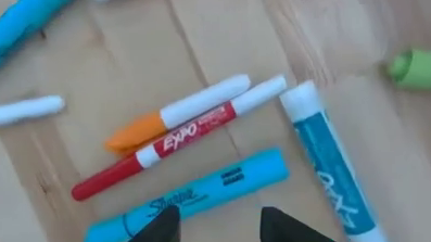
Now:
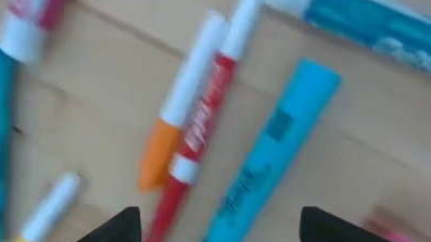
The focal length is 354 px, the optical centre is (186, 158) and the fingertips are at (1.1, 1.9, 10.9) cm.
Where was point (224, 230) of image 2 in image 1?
[142, 217]
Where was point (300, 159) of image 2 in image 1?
[227, 207]
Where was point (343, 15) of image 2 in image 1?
[316, 141]
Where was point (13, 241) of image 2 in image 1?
out of view
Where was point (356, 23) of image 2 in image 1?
[319, 151]
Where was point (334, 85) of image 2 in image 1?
[281, 178]
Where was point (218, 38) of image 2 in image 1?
[236, 92]
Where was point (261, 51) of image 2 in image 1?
[254, 121]
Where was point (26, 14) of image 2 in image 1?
out of view
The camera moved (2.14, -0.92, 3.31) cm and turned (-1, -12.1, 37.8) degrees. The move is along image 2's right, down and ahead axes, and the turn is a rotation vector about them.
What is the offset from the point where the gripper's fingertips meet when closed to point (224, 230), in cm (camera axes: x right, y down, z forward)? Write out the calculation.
In image 1: (142, 217)
Lens distortion: small
Corrected for the turn = (142, 217) rotated by (1, 12.1, -37.8) degrees = (255, 202)
Disparity in x = 255 − 224 = 31 px
Pixels from centre = 255 − 186 = 69 px
Depth = (focal length × move right − pixels from centre × move ahead) ÷ disparity = (354 × 2.14 − 69 × 3.31) ÷ 31 = (757.56 − 228.39) ÷ 31 = 529.17 ÷ 31 = 17.1 cm
Right of the camera = (x − centre x) × depth ÷ focal length = (224 − 186) × 17.1 ÷ 354 = 1.8 cm
Down from the camera = (y − centre y) × depth ÷ focal length = (230 − 158) × 17.1 ÷ 354 = 3.5 cm
From the fingertips = (right, down, depth) − fingertips = (1.8, 3.5, 17.1) − (1.1, 1.9, 10.9) = (0.7, 1.6, 6.2) cm
Would closing now pinch that exact spot? no
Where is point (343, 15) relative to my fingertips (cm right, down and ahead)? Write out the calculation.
In image 1: (316, 141)
Lens distortion: small
Corrected for the turn = (316, 141) rotated by (1, 12.1, -37.8) degrees = (359, 24)
Disparity in x = 359 − 343 = 16 px
Pixels from centre = 359 − 186 = 173 px
Depth = (focal length × move right − pixels from centre × move ahead) ÷ disparity = (354 × 2.14 − 173 × 3.31) ÷ 16 = (757.56 − 572.63) ÷ 16 = 184.93 ÷ 16 = 11.6 cm
Right of the camera = (x − centre x) × depth ÷ focal length = (343 − 186) × 11.6 ÷ 354 = 5.1 cm
Down from the camera = (y − centre y) × depth ÷ focal length = (15 − 158) × 11.6 ÷ 354 = -4.7 cm
From the fingertips = (right, down, depth) − fingertips = (5.1, -4.7, 11.6) − (1.1, 1.9, 10.9) = (4.0, -6.6, 0.7) cm
Would closing now pinch that exact spot? no
